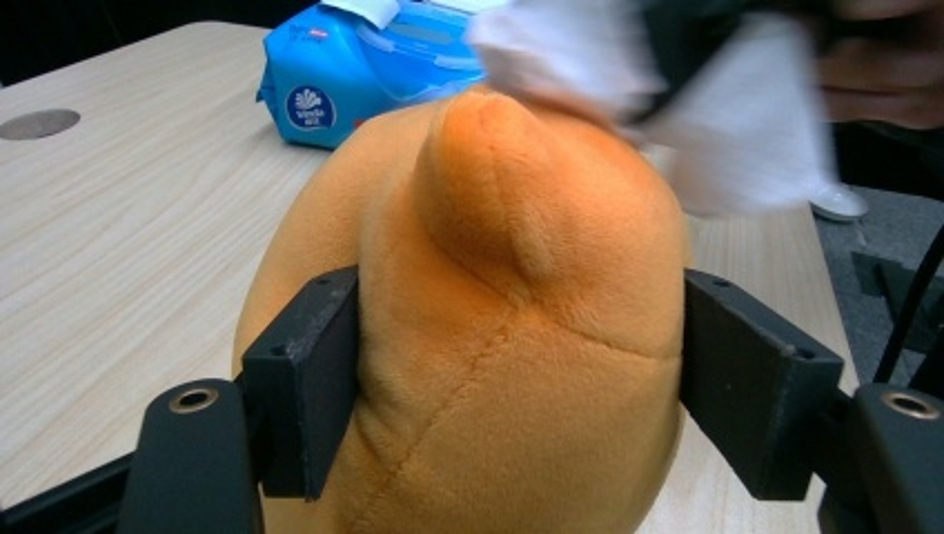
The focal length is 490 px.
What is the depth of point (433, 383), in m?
0.075
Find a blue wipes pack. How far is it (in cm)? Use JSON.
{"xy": [352, 70], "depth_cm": 28.4}
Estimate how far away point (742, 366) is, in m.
0.073
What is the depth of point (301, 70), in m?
0.289
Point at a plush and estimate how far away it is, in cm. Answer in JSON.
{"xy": [499, 212], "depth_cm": 6.9}
